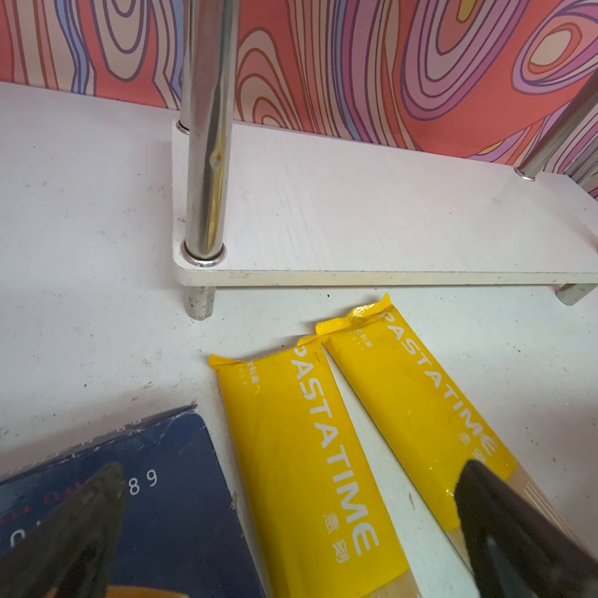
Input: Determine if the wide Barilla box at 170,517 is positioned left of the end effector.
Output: Yes
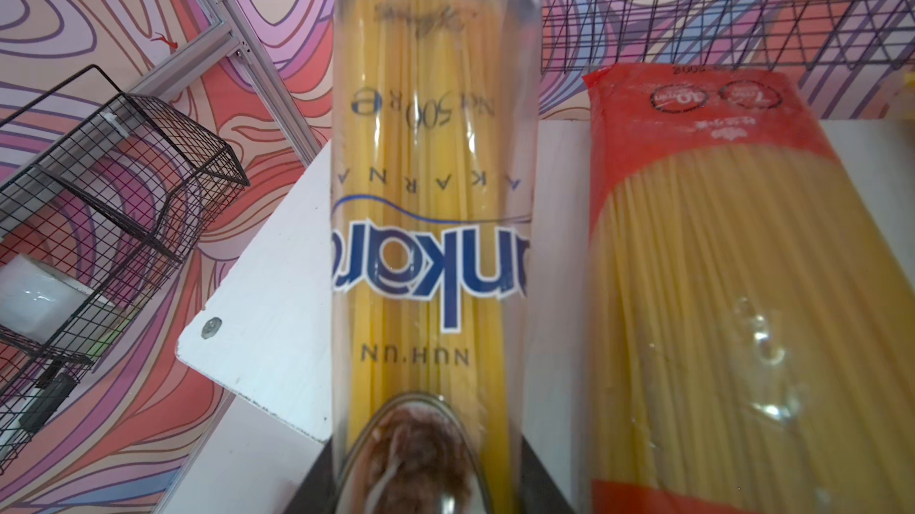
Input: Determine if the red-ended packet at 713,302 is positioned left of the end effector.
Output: No
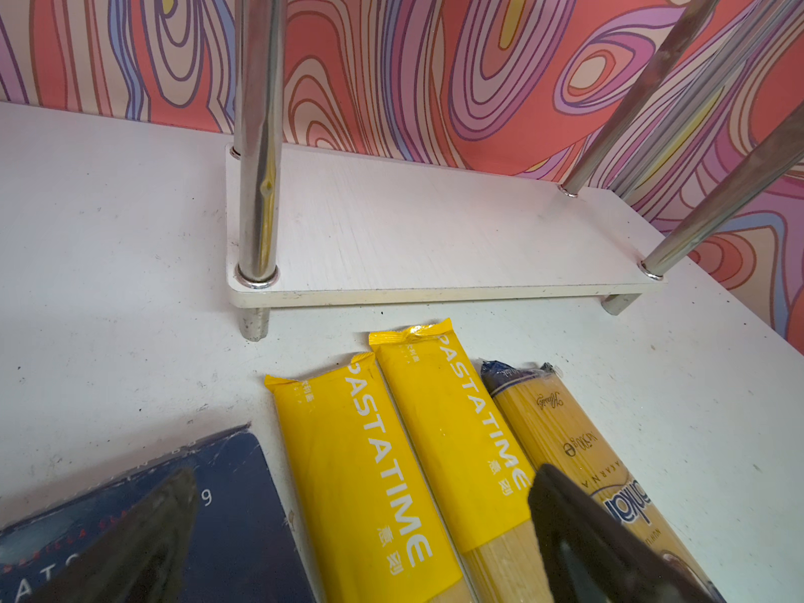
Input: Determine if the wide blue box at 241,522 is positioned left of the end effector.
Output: Yes
